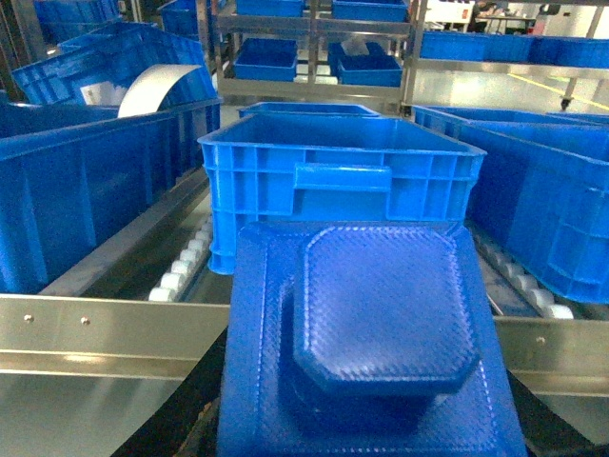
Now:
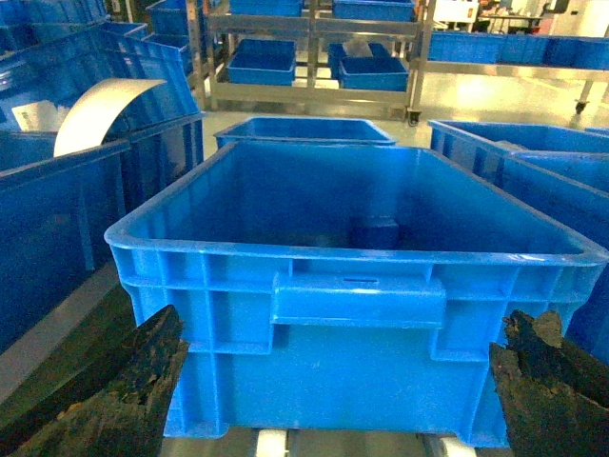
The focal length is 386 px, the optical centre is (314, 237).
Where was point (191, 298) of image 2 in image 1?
[246, 179]
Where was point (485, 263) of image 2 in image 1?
[414, 153]
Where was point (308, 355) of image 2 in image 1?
[314, 217]
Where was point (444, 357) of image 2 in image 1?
[394, 218]
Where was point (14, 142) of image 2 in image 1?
[85, 113]
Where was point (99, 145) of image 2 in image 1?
[155, 111]
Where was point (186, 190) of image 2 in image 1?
[231, 132]
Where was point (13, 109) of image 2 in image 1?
[81, 89]
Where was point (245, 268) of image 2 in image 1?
[279, 158]
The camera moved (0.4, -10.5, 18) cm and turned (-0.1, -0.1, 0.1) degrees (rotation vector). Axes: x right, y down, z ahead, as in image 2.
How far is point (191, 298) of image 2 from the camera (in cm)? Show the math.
Same point in image 1: (246, 179)
Lens distortion: small
Without the rotation = (246, 179) rotated by (0.1, 0.1, -0.1) degrees = (247, 178)
Shift in y = 178 - 298 = -120 px
Pixels from centre = 178 - 237 = -59 px
Depth = (focal length * move down - pixels from centre * move ahead) / shift = (386 * (-10.5) - (-59) * 18) / (-120) = (-4053 - (-1062)) / (-120) = -2991 / (-120) = 24.9 cm
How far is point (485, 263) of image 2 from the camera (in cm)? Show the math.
Same point in image 1: (414, 153)
Lens distortion: small
Without the rotation = (414, 153) rotated by (0.1, 0.1, -0.1) degrees = (415, 152)
Shift in y = 152 - 263 = -111 px
Pixels from centre = 152 - 237 = -85 px
Depth = (focal length * move down - pixels from centre * move ahead) / shift = (386 * (-10.5) - (-85) * 18) / (-111) = (-4053 - (-1530)) / (-111) = -2523 / (-111) = 22.7 cm
